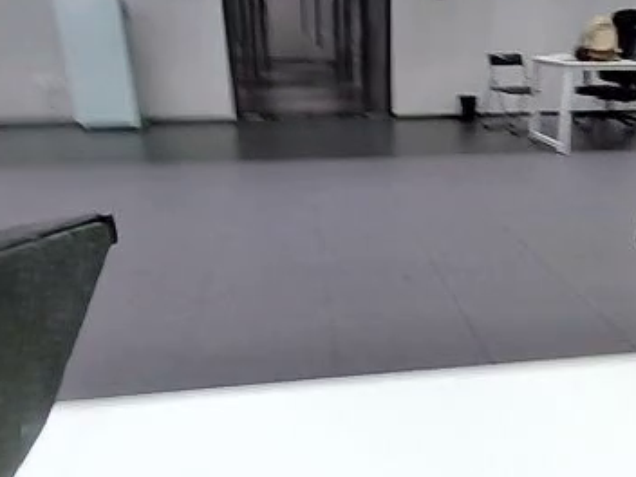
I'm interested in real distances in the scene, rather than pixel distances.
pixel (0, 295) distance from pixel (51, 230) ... 14 mm
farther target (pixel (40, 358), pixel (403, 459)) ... Pixel (403, 459)
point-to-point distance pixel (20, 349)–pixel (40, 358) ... 5 mm
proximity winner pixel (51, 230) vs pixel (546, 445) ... Pixel (51, 230)
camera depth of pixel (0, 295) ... 76 mm
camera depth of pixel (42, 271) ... 84 mm
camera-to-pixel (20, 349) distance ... 80 mm
